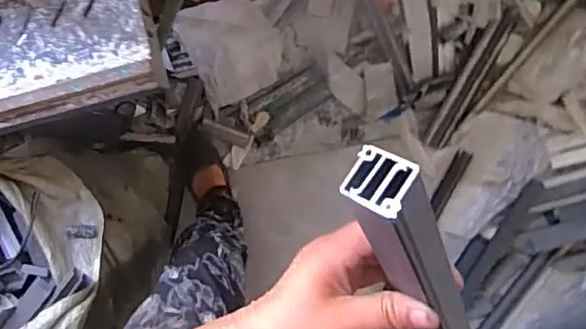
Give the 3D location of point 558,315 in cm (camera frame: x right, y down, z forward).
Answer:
(53.4, 30.6, 141.9)

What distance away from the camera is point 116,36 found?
2.140 ft

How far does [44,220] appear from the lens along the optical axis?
799 mm

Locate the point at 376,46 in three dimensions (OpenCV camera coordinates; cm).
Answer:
(17.6, -26.4, 132.2)

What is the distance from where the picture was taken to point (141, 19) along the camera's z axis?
2.149 feet

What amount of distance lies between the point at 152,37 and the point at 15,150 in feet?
2.74

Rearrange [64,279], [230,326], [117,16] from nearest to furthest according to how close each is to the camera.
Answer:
[230,326], [117,16], [64,279]

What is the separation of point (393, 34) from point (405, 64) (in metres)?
0.08

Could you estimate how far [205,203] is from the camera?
1.29 metres

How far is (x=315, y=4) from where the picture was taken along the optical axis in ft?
4.08

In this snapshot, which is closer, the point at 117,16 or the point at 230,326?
the point at 230,326

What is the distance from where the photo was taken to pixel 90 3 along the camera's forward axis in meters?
0.65

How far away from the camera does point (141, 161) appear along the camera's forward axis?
1.31 metres

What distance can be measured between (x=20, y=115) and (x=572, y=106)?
1.14 m

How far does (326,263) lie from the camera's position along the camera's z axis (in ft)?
1.27

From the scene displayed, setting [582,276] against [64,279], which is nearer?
[64,279]

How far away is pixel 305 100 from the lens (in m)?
1.35

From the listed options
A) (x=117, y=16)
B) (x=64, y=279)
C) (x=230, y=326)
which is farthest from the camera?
(x=64, y=279)

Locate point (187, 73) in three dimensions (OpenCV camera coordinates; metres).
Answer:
(-0.235, -0.201, 1.250)

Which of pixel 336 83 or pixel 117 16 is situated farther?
pixel 336 83

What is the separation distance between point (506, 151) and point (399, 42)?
325 mm

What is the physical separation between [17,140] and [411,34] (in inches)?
37.36

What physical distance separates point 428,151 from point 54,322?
905 millimetres
